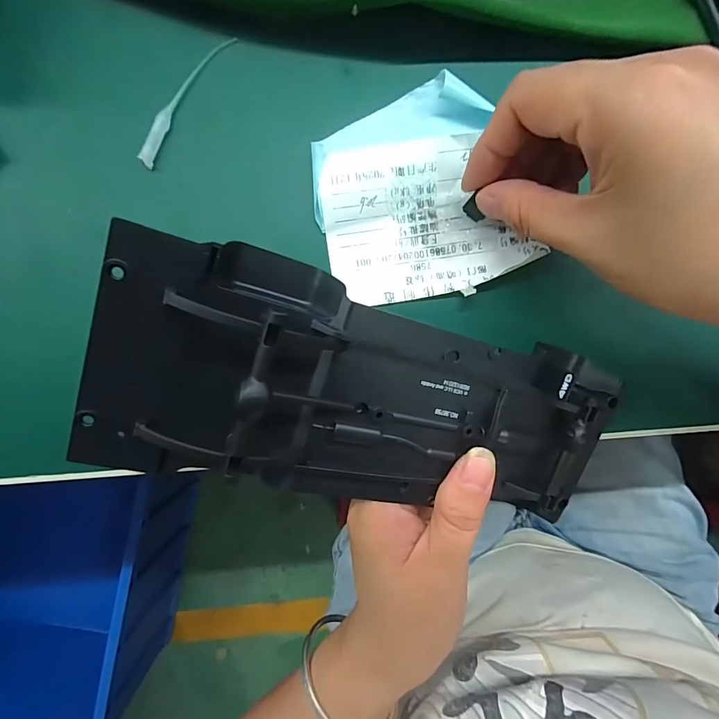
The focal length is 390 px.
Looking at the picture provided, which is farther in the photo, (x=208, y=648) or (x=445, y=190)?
(x=208, y=648)

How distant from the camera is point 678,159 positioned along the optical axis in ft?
0.323

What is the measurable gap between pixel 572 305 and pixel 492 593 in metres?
0.212

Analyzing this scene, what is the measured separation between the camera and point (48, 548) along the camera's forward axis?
3.393ft

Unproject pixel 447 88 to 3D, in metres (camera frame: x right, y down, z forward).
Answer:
(0.038, -0.117, 0.168)

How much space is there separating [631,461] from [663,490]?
3.6 cm

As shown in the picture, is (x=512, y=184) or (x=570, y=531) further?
(x=570, y=531)

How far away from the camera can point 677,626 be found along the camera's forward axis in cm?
27.6

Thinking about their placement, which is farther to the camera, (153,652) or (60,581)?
(60,581)

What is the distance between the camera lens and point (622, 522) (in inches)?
12.40

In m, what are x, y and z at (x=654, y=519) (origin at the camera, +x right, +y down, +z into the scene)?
(0.235, 0.128, 0.310)

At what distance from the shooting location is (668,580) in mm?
302

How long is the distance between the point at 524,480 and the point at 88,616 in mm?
1488

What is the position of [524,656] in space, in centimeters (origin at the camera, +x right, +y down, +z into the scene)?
(9.4, 16.9, 22.1)

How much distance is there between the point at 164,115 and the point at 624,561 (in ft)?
1.394

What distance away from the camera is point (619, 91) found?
0.333 ft

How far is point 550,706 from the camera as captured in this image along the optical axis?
182 mm

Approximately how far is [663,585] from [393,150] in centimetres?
37.0

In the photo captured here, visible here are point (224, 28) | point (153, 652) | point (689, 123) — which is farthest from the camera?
point (153, 652)

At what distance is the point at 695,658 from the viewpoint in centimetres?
24.5

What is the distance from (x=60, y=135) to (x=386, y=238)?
154mm

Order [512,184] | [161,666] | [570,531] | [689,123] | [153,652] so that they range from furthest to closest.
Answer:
[161,666] > [153,652] > [570,531] > [512,184] > [689,123]

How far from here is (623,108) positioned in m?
0.101
